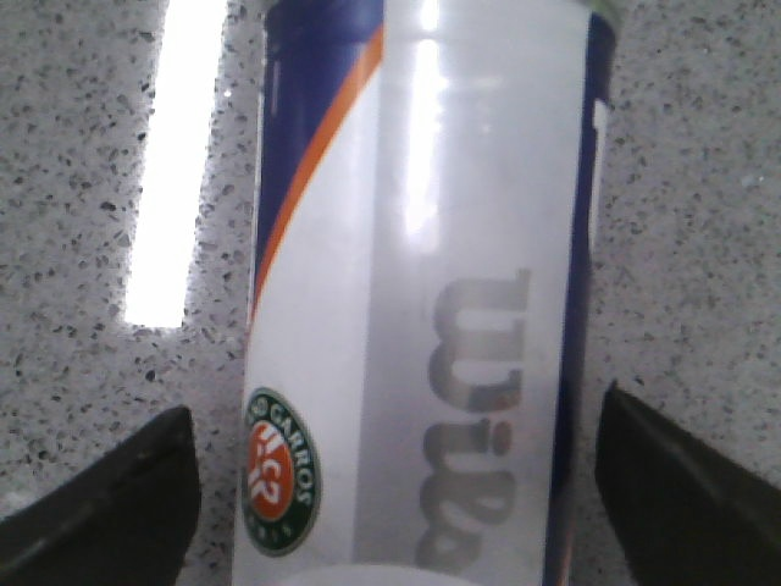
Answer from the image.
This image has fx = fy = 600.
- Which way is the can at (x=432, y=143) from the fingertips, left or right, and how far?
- Right: 4 mm.
